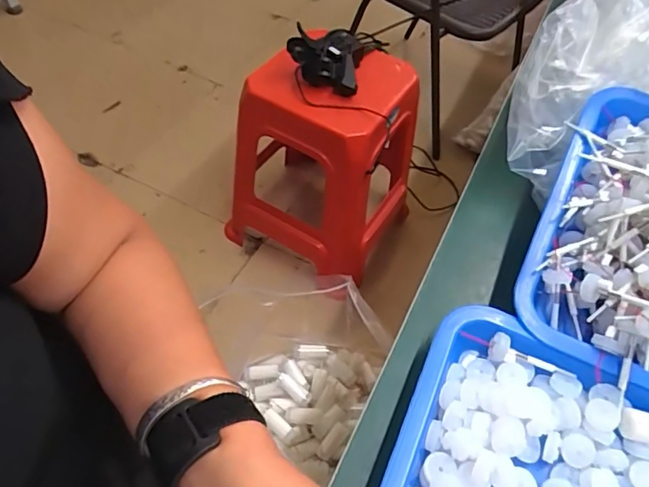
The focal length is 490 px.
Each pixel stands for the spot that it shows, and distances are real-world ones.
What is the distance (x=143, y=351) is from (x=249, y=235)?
106.1 centimetres

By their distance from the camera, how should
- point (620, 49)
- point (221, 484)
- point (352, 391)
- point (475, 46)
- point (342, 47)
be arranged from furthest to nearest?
point (475, 46) → point (342, 47) → point (352, 391) → point (620, 49) → point (221, 484)

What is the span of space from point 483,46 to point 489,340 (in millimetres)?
2050

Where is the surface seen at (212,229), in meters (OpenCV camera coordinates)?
(-0.314, -0.040, 1.368)

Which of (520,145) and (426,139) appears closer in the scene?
(520,145)

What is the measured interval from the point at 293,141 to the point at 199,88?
0.89 metres

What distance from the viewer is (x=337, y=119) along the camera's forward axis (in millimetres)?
934

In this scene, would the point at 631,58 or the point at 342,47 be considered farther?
the point at 342,47

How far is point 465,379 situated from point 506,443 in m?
0.05

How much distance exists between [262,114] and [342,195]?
235 mm

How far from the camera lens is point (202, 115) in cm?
171.3

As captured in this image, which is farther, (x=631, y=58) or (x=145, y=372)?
(x=631, y=58)

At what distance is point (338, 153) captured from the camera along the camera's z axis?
3.144 ft

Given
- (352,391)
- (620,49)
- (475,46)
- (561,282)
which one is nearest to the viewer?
(561,282)

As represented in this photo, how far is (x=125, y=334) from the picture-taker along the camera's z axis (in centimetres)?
28.9

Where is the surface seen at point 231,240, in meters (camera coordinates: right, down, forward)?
(-0.254, -0.009, 1.329)

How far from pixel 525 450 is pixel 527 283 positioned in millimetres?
119

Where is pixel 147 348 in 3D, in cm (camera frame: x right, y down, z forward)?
(-10.2, 6.0, 28.0)

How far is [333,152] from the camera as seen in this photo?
962 mm

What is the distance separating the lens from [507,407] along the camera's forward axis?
327 mm

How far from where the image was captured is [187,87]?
5.740 feet

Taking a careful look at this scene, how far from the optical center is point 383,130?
0.94 metres

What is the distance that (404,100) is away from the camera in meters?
1.07
